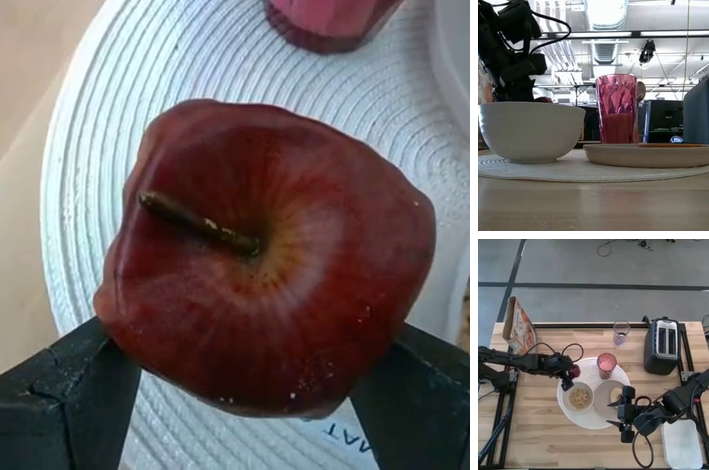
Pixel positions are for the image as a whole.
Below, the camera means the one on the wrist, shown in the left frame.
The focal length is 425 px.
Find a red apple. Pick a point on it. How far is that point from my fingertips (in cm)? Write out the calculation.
Where the fingertips would meet: at (240, 312), depth ≈ 11.0 cm
Red apple: at (265, 255), depth ≈ 6.9 cm
Ahead = object depth - fingertip depth = 6.9 - 11.0 = -4.1 cm
Right of the fingertips ≈ 0.0 cm
Down from the fingertips ≈ -1.6 cm
Total distance = sqrt(ahead^2 + right^2 + down^2) = sqrt((-4.1)^2 + 0.0^2 + (-1.6)^2) = 4.4 cm
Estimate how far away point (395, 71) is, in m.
0.204
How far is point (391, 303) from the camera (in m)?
0.068
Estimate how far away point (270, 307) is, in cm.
6.7
